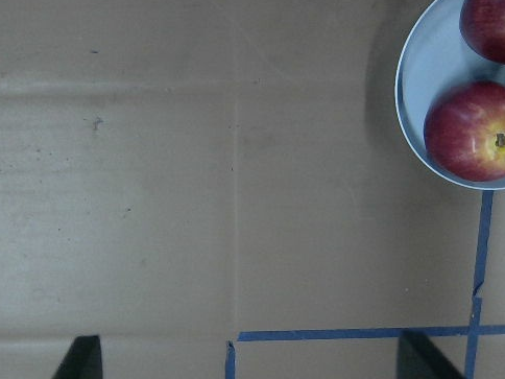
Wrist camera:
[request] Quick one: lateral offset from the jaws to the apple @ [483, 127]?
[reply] 191 millimeters right.
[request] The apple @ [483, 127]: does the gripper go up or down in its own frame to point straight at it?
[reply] Up.
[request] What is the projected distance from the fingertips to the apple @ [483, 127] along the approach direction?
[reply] 213 millimeters.
